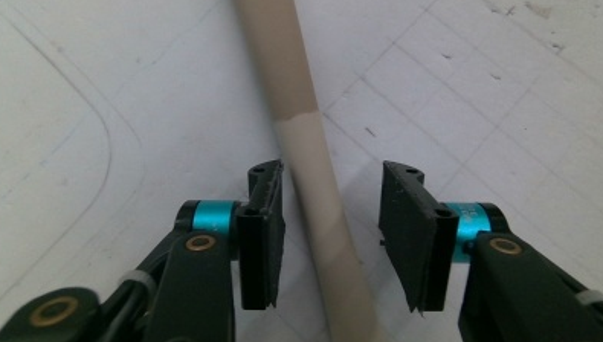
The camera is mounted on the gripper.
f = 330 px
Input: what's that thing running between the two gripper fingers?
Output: a long tan stick-like object
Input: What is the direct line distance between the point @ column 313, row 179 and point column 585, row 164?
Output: 4 inches
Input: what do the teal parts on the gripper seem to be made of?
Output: they look like they're made of coloured metal.
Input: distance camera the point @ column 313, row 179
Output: 4 inches
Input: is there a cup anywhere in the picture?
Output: no, there's no cup in view.
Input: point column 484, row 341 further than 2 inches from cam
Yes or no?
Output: yes
